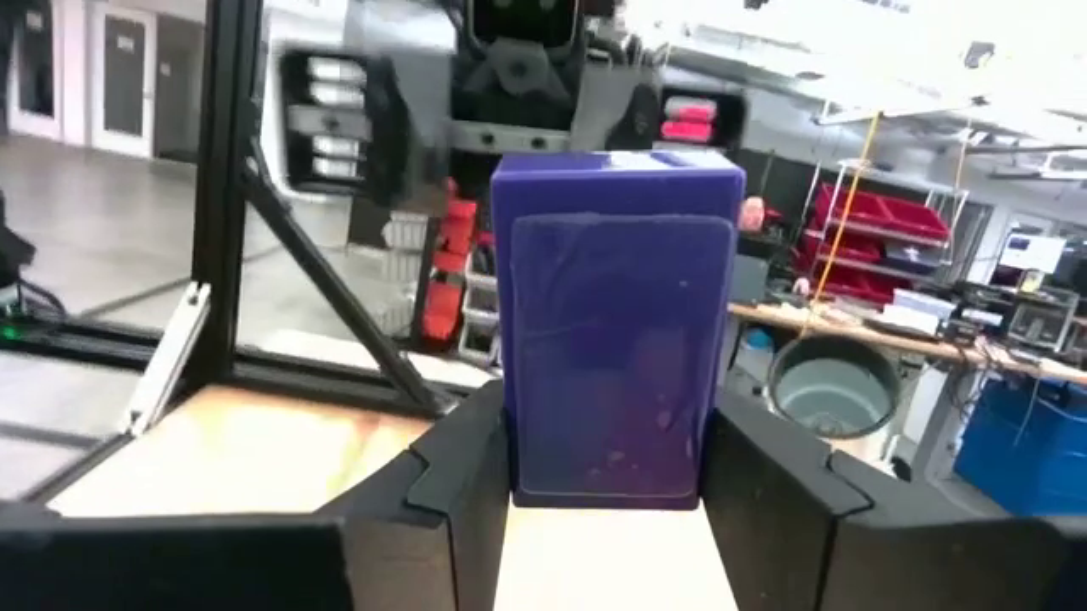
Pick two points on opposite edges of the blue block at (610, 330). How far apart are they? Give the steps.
Real size ~ 3.3 cm
Edges: (501, 330), (720, 330)
Size in pixels = 720 - 501 = 219 px
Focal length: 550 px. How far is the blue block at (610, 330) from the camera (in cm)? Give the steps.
Distance from the camera = focal length * real size / size in pixels = 550 * 3.3 / 219 = 8.3 cm
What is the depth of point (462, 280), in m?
2.406
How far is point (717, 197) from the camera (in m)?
0.075
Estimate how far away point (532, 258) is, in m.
0.079
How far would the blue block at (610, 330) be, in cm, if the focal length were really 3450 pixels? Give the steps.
Distance from the camera = focal length * real size / size in pixels = 3450 * 3.3 / 219 = 52.0 cm
